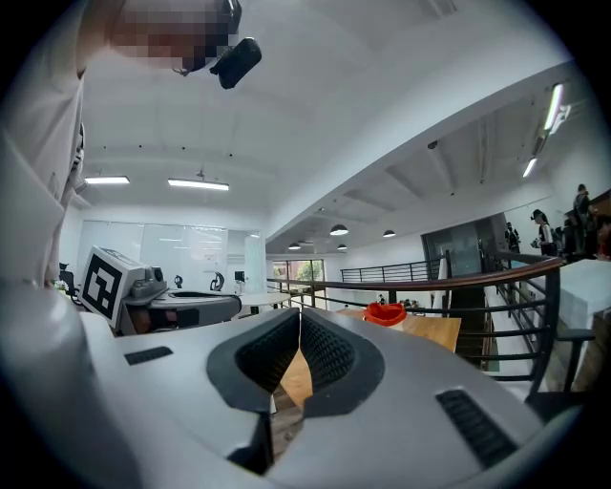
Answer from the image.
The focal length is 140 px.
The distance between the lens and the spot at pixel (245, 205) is 13 feet.
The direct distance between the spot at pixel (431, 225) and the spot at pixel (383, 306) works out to 22 feet.
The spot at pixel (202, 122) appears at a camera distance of 6 feet.
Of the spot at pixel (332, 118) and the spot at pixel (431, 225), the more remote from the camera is the spot at pixel (431, 225).
